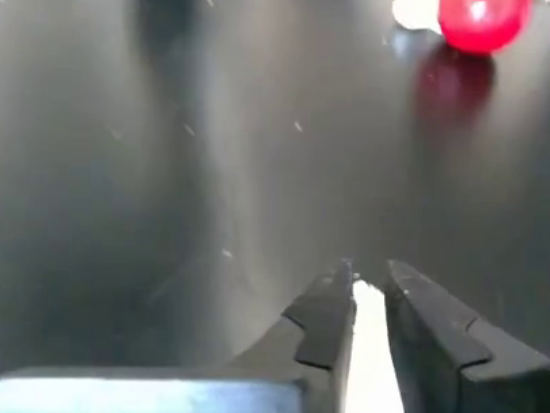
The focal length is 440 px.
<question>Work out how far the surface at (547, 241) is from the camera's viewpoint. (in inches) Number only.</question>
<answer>8.4</answer>
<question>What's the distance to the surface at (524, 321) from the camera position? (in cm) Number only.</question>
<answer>18.5</answer>
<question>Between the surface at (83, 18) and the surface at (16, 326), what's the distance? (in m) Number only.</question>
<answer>0.231</answer>
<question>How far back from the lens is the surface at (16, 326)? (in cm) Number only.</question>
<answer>18.2</answer>
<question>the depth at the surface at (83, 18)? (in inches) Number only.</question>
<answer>12.8</answer>
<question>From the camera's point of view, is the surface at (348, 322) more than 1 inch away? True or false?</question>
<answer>True.</answer>
